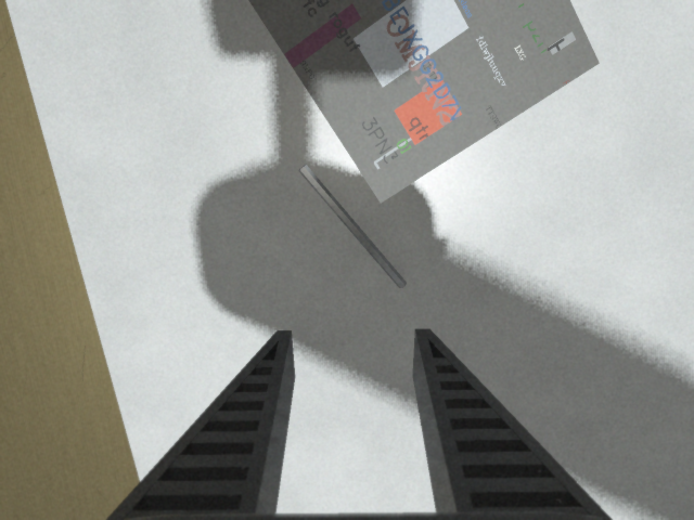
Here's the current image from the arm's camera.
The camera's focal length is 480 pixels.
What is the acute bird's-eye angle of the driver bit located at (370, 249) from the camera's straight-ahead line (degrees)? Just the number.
43
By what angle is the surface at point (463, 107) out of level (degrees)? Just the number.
0
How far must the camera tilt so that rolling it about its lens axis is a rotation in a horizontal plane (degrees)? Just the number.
18
